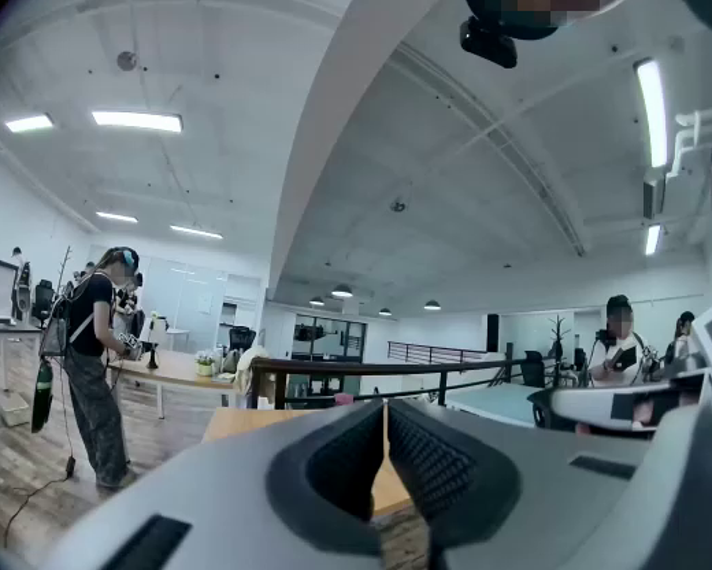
- How far does the spot at pixel (515, 219) lie from the point of view of this shot?
- 10.2 ft.
- quick check: the spot at pixel (489, 204) or the spot at pixel (229, 233) closer to cam?
- The spot at pixel (489, 204).
- how far away is the spot at pixel (566, 213) from the spot at pixel (515, 219)
- 3.0 ft.
- What depth does the camera see the spot at pixel (384, 296) at?
- 23.0 ft.
- is the spot at pixel (253, 280) nearer to camera compared to the spot at pixel (566, 213)
Answer yes or no.
- No.
- I'd like the distance from the camera to the spot at pixel (260, 263).
- 18.1 ft.
- Find the distance between the spot at pixel (229, 233) and the spot at pixel (384, 296).
- 16.7 ft.
